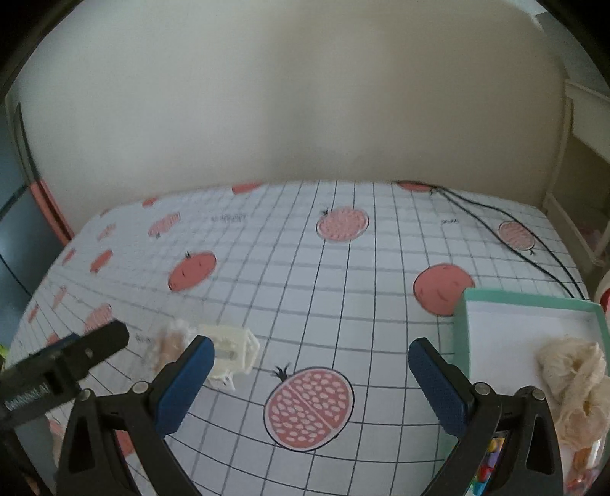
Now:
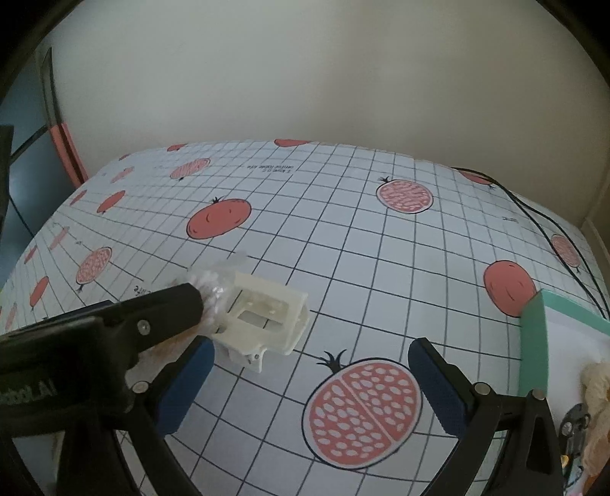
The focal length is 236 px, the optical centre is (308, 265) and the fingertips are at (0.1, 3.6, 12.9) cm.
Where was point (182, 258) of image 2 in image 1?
[168, 308]
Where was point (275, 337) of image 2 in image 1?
[236, 363]
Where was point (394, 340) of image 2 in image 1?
[327, 352]
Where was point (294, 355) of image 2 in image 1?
[254, 371]
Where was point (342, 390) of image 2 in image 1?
[290, 393]
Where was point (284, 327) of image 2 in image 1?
[239, 353]
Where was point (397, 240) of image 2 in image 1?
[331, 269]
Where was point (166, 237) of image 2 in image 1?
[153, 292]
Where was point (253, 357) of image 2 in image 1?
[224, 379]
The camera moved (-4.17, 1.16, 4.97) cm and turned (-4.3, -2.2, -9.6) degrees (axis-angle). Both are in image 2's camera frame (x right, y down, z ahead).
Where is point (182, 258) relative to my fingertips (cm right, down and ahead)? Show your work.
Same point in image 1: (168, 308)
Lens distortion: too large to triangulate
Depth ≈ 19.2 cm
Right of the camera ≈ -11.5 cm
Down from the camera ≈ -0.7 cm
Offset = (right, down, depth) - fingertips = (-11.5, -0.7, 19.2) - (0.1, 3.6, 12.9) = (-11.6, -4.3, 6.3) cm
Would closing now pinch that exact spot? no
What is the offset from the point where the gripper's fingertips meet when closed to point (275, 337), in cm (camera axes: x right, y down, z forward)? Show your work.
Same point in image 1: (236, 363)
Lens distortion: too large to triangulate
Depth ≈ 11.6 cm
Right of the camera ≈ -1.7 cm
Down from the camera ≈ 3.7 cm
Offset = (right, down, depth) - fingertips = (-1.7, 3.7, 11.6) - (0.1, 3.6, 12.9) = (-1.8, 0.1, -1.3) cm
Would closing now pinch that exact spot? yes
